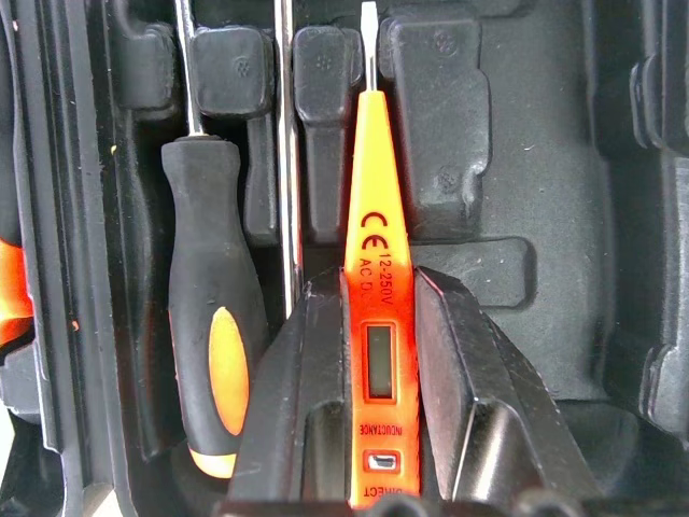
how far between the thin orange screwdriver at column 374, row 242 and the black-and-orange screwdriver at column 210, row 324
roughly 41 millimetres
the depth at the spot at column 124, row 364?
roughly 98 millimetres
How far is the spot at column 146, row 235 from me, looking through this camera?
roughly 99 millimetres
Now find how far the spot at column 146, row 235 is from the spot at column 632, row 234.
roughly 114 millimetres
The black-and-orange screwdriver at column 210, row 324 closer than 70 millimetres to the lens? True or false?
false
